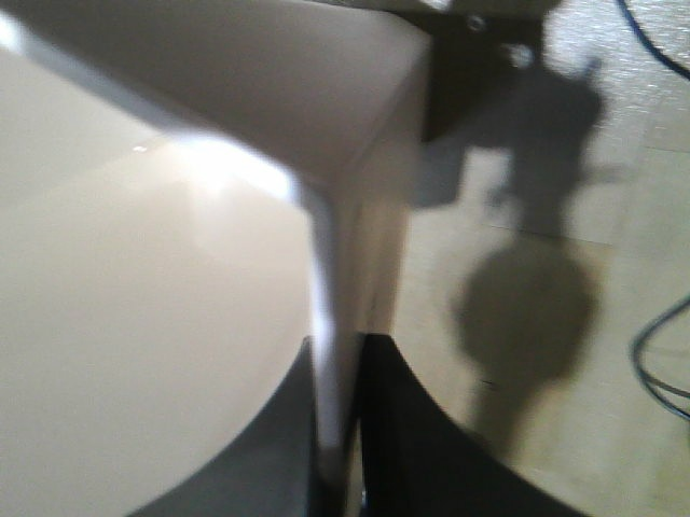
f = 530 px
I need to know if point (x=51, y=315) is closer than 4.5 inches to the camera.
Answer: no
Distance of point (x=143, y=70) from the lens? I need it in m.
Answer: 0.099
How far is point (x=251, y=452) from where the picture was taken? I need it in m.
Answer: 0.074
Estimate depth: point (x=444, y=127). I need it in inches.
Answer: 24.4
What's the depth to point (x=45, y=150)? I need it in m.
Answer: 0.356
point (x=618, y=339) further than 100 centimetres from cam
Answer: no
